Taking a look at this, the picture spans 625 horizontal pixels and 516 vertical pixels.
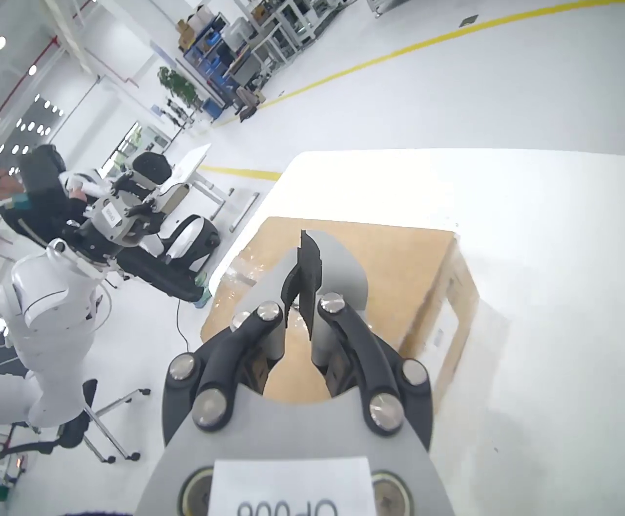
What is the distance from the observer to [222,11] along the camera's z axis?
4.623m

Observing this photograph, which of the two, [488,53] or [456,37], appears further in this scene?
[456,37]

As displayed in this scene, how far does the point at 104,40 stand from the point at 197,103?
110.95 inches

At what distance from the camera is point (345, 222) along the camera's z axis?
299mm

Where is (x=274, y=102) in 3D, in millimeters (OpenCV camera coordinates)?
(-474, -2293, 3632)

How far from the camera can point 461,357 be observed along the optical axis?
283 millimetres

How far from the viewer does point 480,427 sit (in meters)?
0.238

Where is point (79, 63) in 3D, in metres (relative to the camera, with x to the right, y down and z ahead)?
(-5.914, -4.855, 5.532)

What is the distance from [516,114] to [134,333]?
12.168 feet

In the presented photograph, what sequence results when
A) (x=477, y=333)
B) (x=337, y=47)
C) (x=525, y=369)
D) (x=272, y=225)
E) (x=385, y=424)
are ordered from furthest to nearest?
(x=337, y=47)
(x=272, y=225)
(x=477, y=333)
(x=525, y=369)
(x=385, y=424)

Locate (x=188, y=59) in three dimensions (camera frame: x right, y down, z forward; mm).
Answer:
(-2633, -4270, 5078)

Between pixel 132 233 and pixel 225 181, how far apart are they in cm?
311.6

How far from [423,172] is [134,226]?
0.499m

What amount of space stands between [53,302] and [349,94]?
2.557 m

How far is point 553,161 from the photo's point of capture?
12.05 inches

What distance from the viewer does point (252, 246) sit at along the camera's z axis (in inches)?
16.37

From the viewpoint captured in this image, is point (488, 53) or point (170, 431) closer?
point (170, 431)

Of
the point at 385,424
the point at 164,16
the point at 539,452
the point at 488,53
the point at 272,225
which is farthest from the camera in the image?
the point at 164,16

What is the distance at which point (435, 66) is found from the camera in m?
1.561

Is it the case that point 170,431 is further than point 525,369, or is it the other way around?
point 525,369

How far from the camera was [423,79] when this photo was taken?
1.578 metres

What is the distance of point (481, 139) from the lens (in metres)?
1.088
